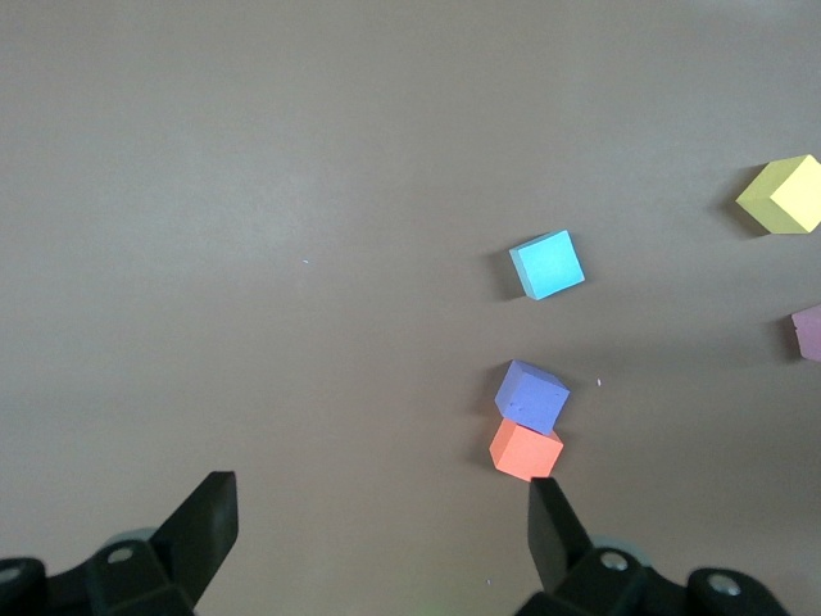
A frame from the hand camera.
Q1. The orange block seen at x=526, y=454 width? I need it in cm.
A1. Approx. 8cm.

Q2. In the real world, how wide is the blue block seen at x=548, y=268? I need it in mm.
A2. Approx. 66mm.

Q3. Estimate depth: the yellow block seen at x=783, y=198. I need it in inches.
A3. Approx. 22in.

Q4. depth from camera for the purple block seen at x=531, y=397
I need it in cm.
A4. Approx. 58cm.

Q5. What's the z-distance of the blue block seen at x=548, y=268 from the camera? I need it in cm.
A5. Approx. 56cm.

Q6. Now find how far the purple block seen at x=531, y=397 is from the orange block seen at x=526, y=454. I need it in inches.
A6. Approx. 3in.

